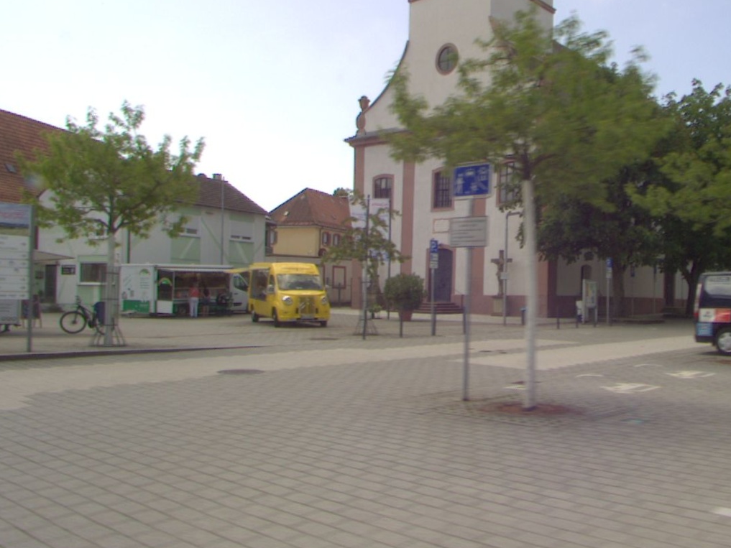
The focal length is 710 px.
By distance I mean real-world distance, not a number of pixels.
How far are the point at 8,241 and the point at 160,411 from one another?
24.8 ft

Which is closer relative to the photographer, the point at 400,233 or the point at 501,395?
the point at 501,395

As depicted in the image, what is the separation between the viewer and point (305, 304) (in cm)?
2734

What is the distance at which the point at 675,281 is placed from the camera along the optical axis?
4998cm

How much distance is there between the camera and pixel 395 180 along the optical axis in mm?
47387

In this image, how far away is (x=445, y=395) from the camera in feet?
33.9

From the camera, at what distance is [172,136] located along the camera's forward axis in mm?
18058

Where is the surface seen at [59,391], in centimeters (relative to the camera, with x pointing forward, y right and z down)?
(1076, -426, 162)

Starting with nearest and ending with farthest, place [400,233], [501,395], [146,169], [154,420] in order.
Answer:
[154,420] → [501,395] → [146,169] → [400,233]

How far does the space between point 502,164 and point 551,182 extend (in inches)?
37.7

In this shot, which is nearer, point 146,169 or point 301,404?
point 301,404

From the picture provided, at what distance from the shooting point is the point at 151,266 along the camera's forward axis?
35.2 metres

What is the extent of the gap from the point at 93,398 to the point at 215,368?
3.58 m

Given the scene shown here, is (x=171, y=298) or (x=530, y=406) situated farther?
(x=171, y=298)

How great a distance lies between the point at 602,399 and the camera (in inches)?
386

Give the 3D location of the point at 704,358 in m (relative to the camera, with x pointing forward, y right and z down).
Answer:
(16.16, 8.23, 1.96)

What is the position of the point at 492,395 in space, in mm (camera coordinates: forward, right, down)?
(10296, 1897, 1736)

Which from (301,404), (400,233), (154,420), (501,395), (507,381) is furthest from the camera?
(400,233)

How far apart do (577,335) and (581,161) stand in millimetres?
17702

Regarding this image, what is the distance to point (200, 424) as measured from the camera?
8.31m

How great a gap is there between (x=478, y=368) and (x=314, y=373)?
3376 mm

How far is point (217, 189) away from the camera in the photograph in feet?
151

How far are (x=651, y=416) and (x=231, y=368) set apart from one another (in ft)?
26.6
